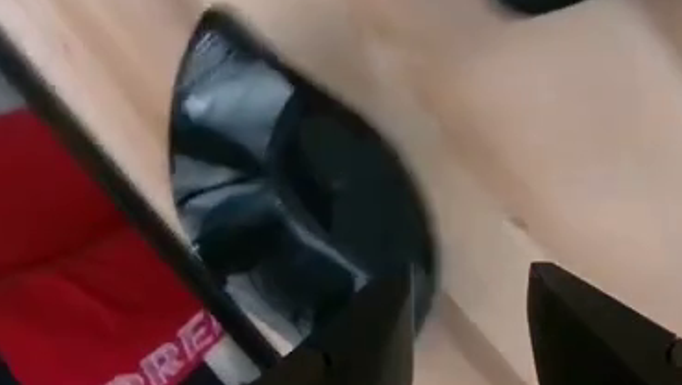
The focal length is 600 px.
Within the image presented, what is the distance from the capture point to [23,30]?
230 mm

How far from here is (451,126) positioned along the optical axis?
0.142 meters

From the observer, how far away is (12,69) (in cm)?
24.9

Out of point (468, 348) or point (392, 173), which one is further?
point (468, 348)

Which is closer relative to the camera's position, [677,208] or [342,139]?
[677,208]

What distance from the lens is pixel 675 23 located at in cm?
10.2

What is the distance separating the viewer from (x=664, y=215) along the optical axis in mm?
121

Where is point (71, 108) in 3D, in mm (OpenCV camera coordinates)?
(-100, -32, 238)

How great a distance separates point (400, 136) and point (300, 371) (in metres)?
0.093

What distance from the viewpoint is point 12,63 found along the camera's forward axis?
0.247 metres

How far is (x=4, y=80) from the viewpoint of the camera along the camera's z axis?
25.6 centimetres

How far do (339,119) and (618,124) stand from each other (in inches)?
2.69

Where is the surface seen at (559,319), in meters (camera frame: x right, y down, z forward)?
(0.032, 0.018, 0.084)

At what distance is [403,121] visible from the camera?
15.0 cm

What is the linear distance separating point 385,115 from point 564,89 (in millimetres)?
48

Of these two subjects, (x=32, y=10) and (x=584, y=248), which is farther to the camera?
(x=32, y=10)

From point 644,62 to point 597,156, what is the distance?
23mm

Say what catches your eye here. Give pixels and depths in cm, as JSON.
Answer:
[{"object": "dark plate", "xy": [289, 200], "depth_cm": 16.1}]
